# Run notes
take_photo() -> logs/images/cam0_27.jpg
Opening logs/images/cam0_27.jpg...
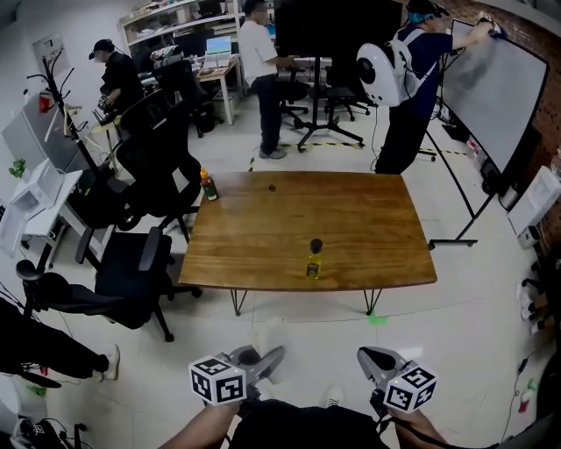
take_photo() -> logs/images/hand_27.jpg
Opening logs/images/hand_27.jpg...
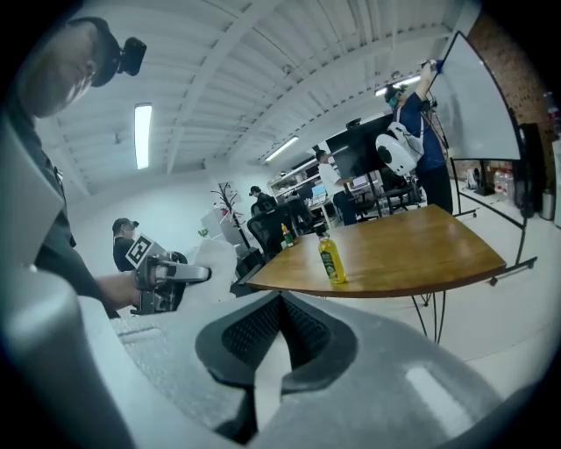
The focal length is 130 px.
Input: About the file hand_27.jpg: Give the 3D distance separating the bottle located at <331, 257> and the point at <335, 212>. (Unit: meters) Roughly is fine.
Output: 3.4
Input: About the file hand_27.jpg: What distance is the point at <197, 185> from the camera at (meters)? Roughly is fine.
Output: 2.8
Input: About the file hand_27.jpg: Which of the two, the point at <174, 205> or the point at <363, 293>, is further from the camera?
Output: point at <174, 205>
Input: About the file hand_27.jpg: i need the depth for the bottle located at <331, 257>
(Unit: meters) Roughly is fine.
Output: 0.4
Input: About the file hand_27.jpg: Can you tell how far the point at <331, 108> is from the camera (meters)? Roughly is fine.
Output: 2.8
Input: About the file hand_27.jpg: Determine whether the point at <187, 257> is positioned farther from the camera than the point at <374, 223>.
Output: Yes
